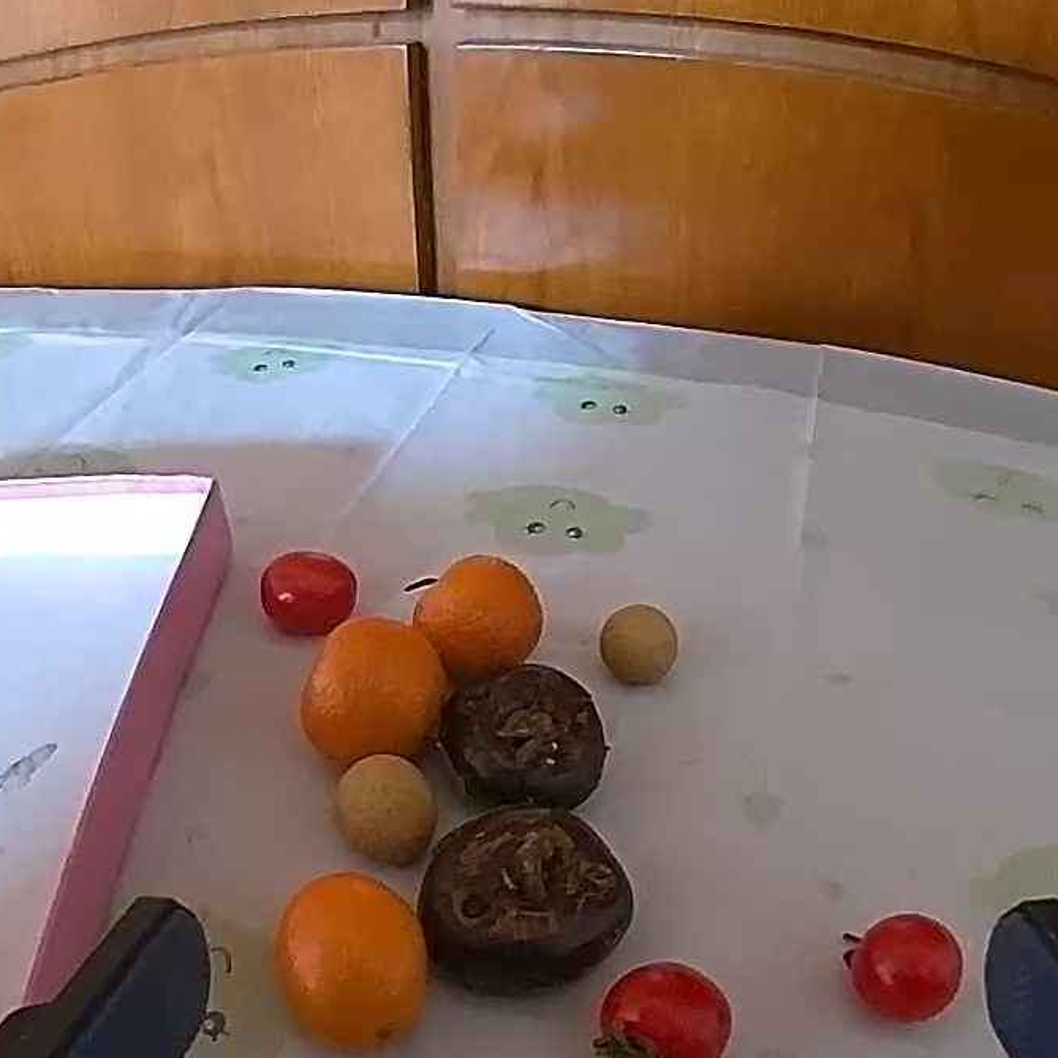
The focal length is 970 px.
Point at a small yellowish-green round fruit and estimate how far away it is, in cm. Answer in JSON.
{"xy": [381, 802], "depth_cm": 23.6}
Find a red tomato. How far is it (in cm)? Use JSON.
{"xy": [663, 1017], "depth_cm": 18.9}
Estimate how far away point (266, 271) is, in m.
0.548
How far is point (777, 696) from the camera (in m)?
0.295
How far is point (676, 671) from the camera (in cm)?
30.3
